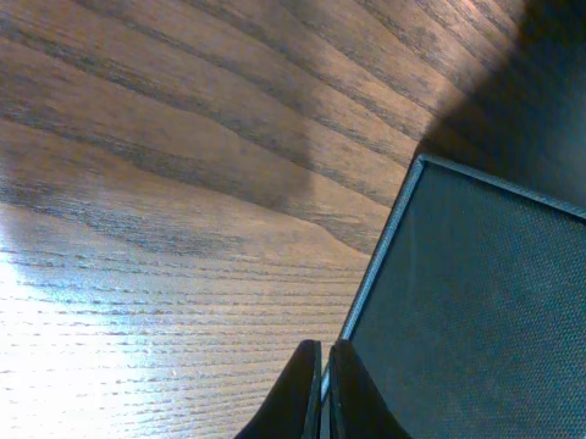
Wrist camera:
Query: Okay, the surface at (x=371, y=390) versus the surface at (x=313, y=184): which one's closer to the camera?
Result: The surface at (x=371, y=390).
Query: From the camera, how far is the surface at (x=397, y=368)?
Result: 140 millimetres.
Query: In this image, which is closer: the surface at (x=278, y=366) or the surface at (x=108, y=178)?
Result: The surface at (x=108, y=178).
Query: In this picture, how far from the camera is the surface at (x=399, y=40)?
Result: 115 millimetres.
Query: In this picture, how far from the camera is the surface at (x=258, y=55)?
Result: 98 millimetres.
Query: Estimate the real-world distance between the surface at (x=399, y=40) and the surface at (x=278, y=366).
Result: 118 millimetres.
